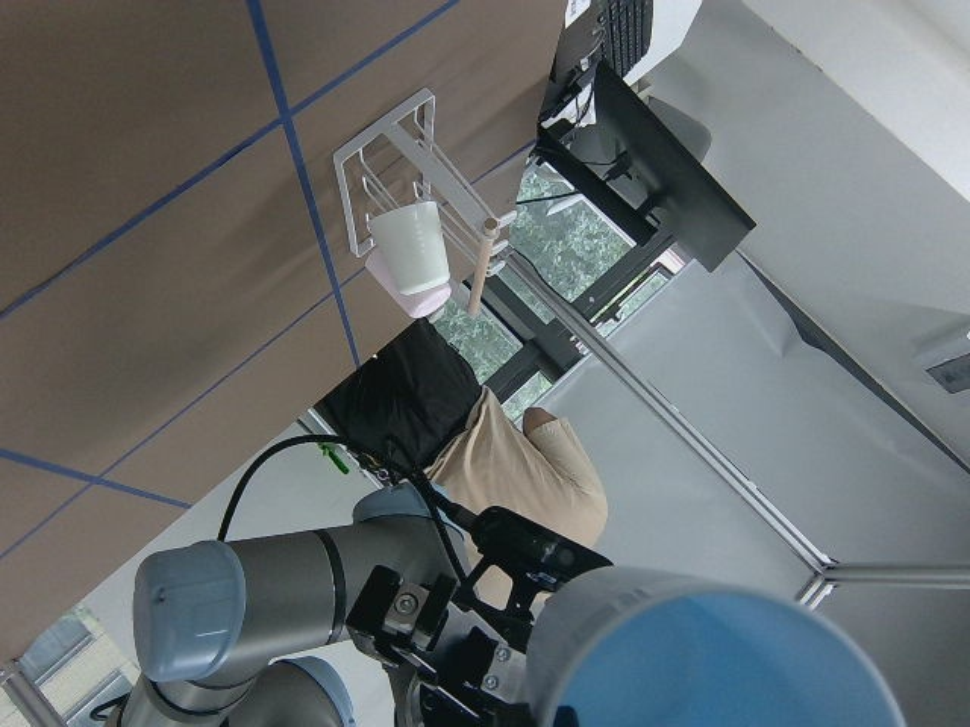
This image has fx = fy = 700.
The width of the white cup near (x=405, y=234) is 6 centimeters.
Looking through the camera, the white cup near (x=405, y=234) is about 71 centimeters away.
